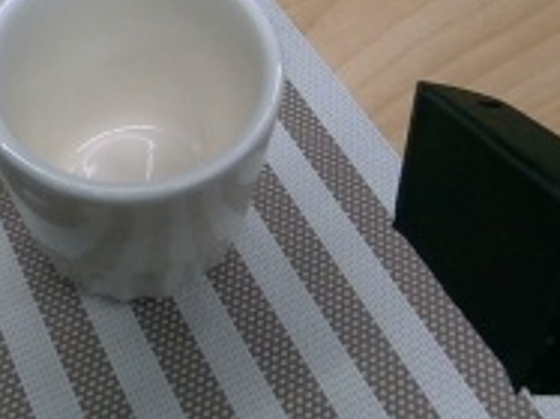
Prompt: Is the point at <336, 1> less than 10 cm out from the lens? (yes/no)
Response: no

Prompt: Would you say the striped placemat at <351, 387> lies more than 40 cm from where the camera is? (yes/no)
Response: no

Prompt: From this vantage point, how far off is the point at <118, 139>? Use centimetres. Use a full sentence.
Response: The camera is separated from the point at <118, 139> by 18.3 cm.

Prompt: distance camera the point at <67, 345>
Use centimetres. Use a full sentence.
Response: From where the picture was taken, the point at <67, 345> is about 16.8 cm away.

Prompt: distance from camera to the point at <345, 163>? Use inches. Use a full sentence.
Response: Measured from the camera, the point at <345, 163> is 8.1 in away.

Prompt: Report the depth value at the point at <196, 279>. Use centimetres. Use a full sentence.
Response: Relative to the camera, the point at <196, 279> sits at a depth of 17.9 cm.

